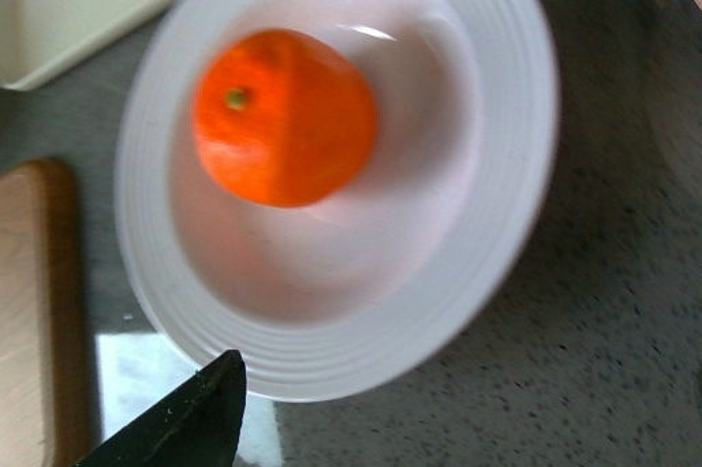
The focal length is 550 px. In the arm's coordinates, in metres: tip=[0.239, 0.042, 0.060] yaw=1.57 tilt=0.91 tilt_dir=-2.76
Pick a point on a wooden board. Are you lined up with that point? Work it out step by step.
Wooden board: at (38, 400)
Where the gripper would land if lowered straight down: (580, 391)
Error right in the picture ≈ -0.309 m
Error up in the picture ≈ -0.006 m
Picture right, in the arm's axes = (cos(yaw), sin(yaw)) = (cos(1.57), sin(1.57)) = (0.001, 1.000)
Picture up, in the arm's axes = (-sin(yaw), cos(yaw)) = (-1.000, 0.001)
Move = error right * picture right + error up * picture up = -0.309 * (0.001, 1.000) + (-0.006) * (-1.000, 0.001) = (0.006, -0.309) m
New position = tip + move = (0.239, 0.042) + (0.006, -0.309) = (0.245, -0.267) m
Length of the move = sqrt(0.006^2 + (-0.309)^2) = 0.309 m
Lined up (within 0.02 m)? 0.309 >= 0.02, so no
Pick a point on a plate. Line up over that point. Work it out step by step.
Plate: at (336, 294)
Where the gripper would land if lowered straight down: (580, 391)
Error right in the picture ≈ -0.097 m
Error up in the picture ≈ 0.040 m
Picture right, in the arm's axes = (cos(yaw), sin(yaw)) = (cos(1.57), sin(1.57)) = (0.001, 1.000)
Picture up, in the arm's axes = (-sin(yaw), cos(yaw)) = (-1.000, 0.001)
Move = error right * picture right + error up * picture up = -0.097 * (0.001, 1.000) + 0.040 * (-1.000, 0.001) = (-0.040, -0.097) m
New position = tip + move = (0.239, 0.042) + (-0.040, -0.097) = (0.199, -0.055) m
Length of the move = sqrt((-0.040)^2 + (-0.097)^2) = 0.105 m
Lined up to begin with (within 0.02 m)? 0.105 >= 0.02, so no
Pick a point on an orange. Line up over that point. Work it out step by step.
Orange: at (284, 111)
Where the gripper would land if lowered straight down: (580, 391)
Error right in the picture ≈ -0.087 m
Error up in the picture ≈ 0.097 m
Picture right, in the arm's axes = (cos(yaw), sin(yaw)) = (cos(1.57), sin(1.57)) = (0.001, 1.000)
Picture up, in the arm's axes = (-sin(yaw), cos(yaw)) = (-1.000, 0.001)
Move = error right * picture right + error up * picture up = -0.087 * (0.001, 1.000) + 0.097 * (-1.000, 0.001) = (-0.097, -0.087) m
New position = tip + move = (0.239, 0.042) + (-0.097, -0.087) = (0.142, -0.045) m
Length of the move = sqrt((-0.097)^2 + (-0.087)^2) = 0.130 m
Lined up to begin with (within 0.02 m)? 0.130 >= 0.02, so no
